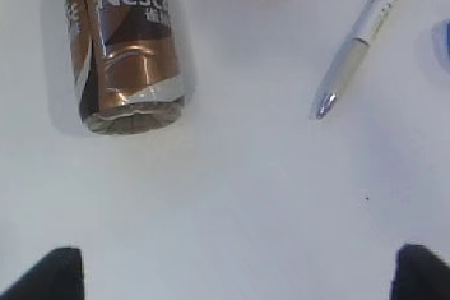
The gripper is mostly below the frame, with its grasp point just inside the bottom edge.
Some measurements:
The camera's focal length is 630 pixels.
lateral correction for the bottle at [129, 86] - 55mm to the left
sensor-to-bottle at [129, 86] distance - 324mm
